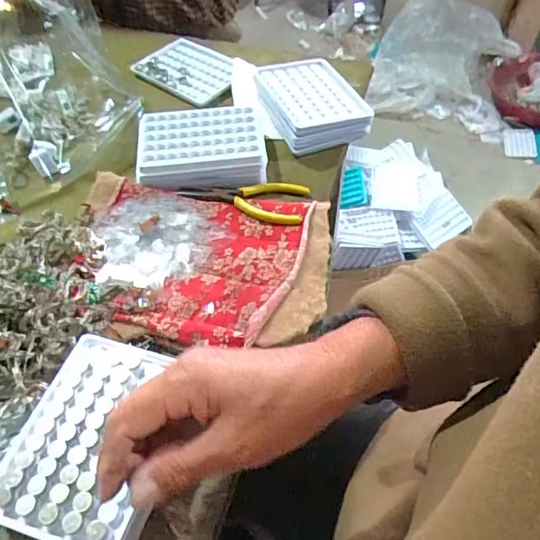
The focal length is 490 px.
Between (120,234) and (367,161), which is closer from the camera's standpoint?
(120,234)

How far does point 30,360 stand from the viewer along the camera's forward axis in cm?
37.7

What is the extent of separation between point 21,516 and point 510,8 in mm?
2056

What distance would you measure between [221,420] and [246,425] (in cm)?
1.2

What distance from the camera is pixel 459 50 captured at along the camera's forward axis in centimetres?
178.4

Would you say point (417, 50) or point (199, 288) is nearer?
point (199, 288)

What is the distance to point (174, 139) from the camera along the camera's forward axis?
19.71 inches

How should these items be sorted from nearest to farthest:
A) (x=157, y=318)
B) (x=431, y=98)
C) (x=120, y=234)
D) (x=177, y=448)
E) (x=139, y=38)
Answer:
1. (x=177, y=448)
2. (x=157, y=318)
3. (x=120, y=234)
4. (x=139, y=38)
5. (x=431, y=98)

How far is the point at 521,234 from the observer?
0.971ft

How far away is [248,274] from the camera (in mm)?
424

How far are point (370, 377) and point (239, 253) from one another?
20.3 centimetres

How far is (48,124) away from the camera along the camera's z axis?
536mm

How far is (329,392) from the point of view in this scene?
257 millimetres

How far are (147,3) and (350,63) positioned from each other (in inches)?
63.61

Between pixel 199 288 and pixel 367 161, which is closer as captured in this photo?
pixel 199 288

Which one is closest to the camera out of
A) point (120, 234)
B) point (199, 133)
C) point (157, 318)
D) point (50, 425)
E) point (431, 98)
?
point (50, 425)

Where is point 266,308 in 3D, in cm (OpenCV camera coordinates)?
(-0.3, 3.1, 39.2)

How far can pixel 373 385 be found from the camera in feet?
0.875

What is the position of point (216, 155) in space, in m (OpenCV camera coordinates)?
(-0.052, -0.113, 0.489)

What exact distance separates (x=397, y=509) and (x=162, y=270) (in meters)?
0.264

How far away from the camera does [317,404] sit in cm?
25.4

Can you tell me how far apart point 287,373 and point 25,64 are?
573 millimetres

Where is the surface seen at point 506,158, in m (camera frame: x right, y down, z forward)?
(0.799, -0.377, 1.654)
